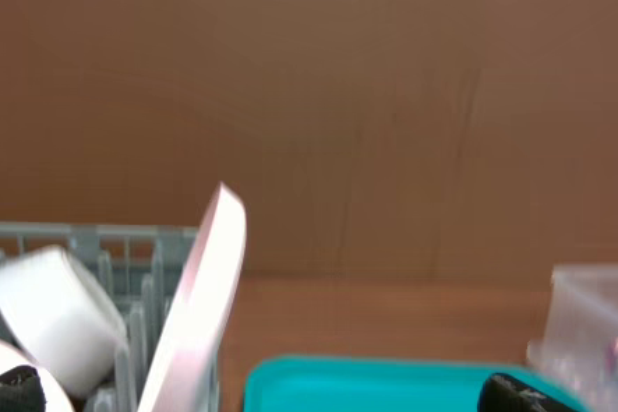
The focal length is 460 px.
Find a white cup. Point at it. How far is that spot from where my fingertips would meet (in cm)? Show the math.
Where the fingertips would meet: pixel (259, 393), depth ≈ 9.5 cm
White cup: pixel (59, 312), depth ≈ 30.4 cm
Ahead = object depth - fingertip depth = 30.4 - 9.5 = 20.9 cm
Right of the fingertips ≈ -13.7 cm
Down from the fingertips ≈ 2.0 cm
Distance = √(ahead² + right² + down²) = √(20.9² + (-13.7)² + 2.0²) = 25.1 cm
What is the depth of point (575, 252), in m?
0.675
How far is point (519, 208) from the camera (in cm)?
64.1
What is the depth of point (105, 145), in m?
0.567
